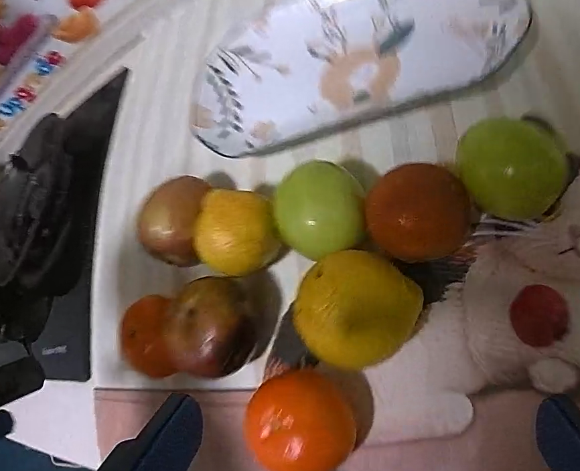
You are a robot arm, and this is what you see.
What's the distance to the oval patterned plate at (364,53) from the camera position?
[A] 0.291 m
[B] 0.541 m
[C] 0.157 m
A

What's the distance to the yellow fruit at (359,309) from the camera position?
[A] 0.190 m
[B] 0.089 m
A

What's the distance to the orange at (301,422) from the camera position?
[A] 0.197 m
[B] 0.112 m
A

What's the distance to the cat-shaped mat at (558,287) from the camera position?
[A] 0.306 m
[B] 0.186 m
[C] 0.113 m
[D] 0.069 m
B

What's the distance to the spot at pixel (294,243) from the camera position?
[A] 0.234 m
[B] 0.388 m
A

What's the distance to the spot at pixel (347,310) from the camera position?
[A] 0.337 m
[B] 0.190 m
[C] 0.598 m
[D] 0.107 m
B

